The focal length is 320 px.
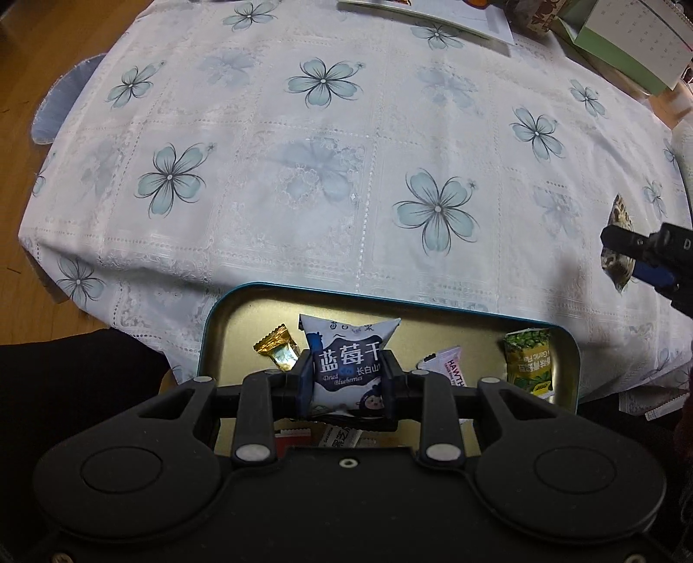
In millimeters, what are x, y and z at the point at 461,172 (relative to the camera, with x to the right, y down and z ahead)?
(106, -106, 284)

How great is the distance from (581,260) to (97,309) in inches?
20.91

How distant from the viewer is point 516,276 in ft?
0.889

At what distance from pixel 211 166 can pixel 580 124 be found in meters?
0.458

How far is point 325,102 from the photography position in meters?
0.287

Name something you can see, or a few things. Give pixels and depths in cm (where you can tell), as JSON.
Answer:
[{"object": "gold-wrapped candy", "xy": [276, 353], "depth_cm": 22.6}, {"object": "green pea packet", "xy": [528, 359], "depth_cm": 22.8}, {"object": "dried blueberry packet", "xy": [346, 368], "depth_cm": 14.4}, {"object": "hawthorn packet", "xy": [450, 368]}, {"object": "open teal tin", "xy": [242, 298], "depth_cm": 23.4}]

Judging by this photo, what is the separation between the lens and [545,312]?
26.7 cm

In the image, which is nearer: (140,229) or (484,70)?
(140,229)

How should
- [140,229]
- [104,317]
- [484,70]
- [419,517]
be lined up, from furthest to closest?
1. [484,70]
2. [104,317]
3. [140,229]
4. [419,517]

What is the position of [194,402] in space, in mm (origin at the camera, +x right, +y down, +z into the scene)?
(-43, 34, 78)

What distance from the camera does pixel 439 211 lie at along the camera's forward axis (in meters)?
0.273

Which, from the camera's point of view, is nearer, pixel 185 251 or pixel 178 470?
pixel 178 470

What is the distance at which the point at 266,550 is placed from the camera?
0.117 feet

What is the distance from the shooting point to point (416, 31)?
1.038 feet

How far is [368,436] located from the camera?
22.2cm

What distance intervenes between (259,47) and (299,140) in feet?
0.520

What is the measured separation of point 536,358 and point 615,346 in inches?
5.98

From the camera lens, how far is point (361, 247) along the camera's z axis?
264 millimetres
